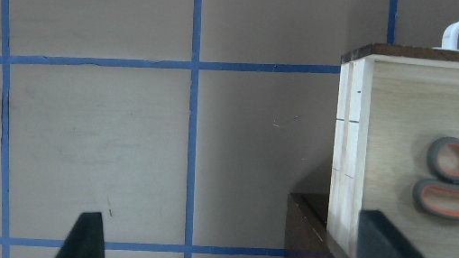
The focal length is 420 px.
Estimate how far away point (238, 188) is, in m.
0.534
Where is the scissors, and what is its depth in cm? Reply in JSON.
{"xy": [452, 197], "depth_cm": 39.2}
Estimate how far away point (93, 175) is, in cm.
53.9
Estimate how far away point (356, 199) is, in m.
0.364
